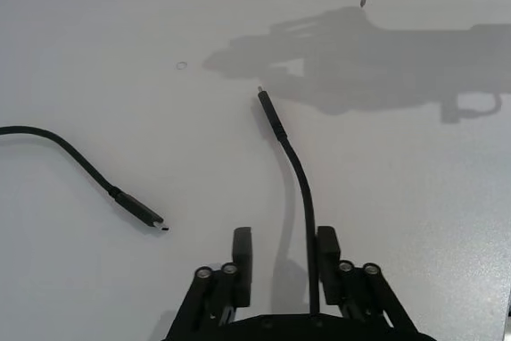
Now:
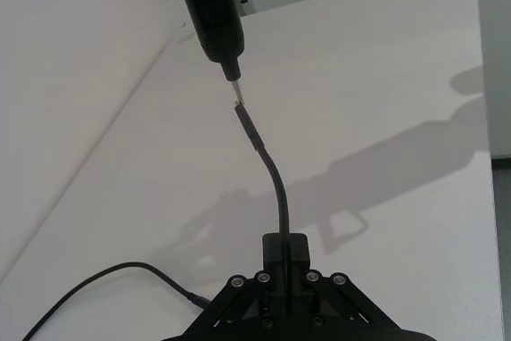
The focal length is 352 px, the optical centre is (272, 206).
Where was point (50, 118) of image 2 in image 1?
out of view
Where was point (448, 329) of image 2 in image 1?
[445, 308]
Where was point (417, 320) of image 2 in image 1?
[413, 289]
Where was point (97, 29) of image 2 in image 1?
out of view
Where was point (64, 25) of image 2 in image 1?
out of view
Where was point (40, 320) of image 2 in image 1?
out of view
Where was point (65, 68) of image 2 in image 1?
out of view
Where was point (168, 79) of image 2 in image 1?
out of view
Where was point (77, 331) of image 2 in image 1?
out of view
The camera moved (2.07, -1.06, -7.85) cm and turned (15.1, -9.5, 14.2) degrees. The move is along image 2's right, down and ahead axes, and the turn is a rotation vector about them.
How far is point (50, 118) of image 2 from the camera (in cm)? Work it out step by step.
In image 1: out of view, so can't triangulate
Depth ≈ 48.0 cm
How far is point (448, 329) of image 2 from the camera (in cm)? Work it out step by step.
In image 1: (445, 308)
Lens distortion: small
With the camera's turn undone = (445, 308) rotated by (-15.1, 9.5, -14.2) degrees = (589, 371)
Disparity in x = 589 − 448 = 141 px
Pixels from centre = 589 − 272 = 317 px
Depth = (focal length × move right − pixels from centre × move ahead) / disparity = (352 × 2.07 − 317 × (-7.85)) / 141 = (728.64 − (-2488.45)) / 141 = 3217.09 / 141 = 22.8 cm
